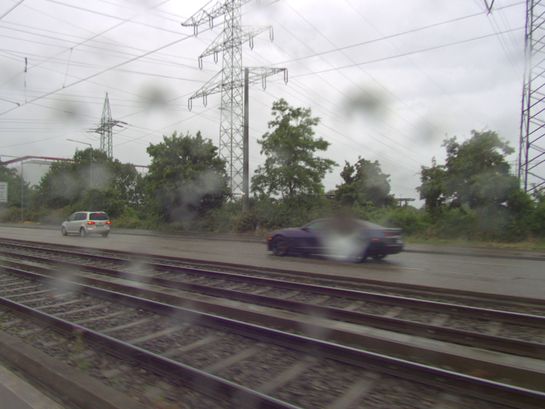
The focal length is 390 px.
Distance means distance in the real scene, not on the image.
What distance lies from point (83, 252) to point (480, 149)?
61.7 feet

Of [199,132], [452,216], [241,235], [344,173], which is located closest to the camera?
[452,216]

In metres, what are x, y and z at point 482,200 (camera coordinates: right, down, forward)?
(9.72, -0.19, 19.30)

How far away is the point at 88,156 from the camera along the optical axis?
53.6 metres

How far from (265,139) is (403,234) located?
17.5 meters

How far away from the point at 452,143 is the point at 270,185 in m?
12.9

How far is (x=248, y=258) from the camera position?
13413 millimetres

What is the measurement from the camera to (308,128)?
27.7 meters

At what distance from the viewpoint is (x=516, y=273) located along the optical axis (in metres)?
11.1

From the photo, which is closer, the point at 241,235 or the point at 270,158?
the point at 241,235

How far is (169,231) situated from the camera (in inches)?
1212

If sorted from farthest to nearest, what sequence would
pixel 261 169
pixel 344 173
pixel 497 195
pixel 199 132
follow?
pixel 344 173
pixel 199 132
pixel 261 169
pixel 497 195

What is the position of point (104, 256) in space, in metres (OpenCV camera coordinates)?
(-6.07, 1.84, 13.34)

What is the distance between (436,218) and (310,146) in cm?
905

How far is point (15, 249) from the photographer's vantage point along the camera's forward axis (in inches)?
632

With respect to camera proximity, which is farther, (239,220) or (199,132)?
(199,132)

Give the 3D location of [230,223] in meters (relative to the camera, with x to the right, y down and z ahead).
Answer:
(-3.03, 1.35, 27.39)

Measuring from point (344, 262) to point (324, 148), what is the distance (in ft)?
49.8

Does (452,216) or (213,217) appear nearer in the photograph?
(452,216)

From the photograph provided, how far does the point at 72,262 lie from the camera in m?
12.5

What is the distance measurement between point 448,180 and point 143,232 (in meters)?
23.4

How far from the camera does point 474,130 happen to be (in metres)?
21.8

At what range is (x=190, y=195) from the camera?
27.9 m
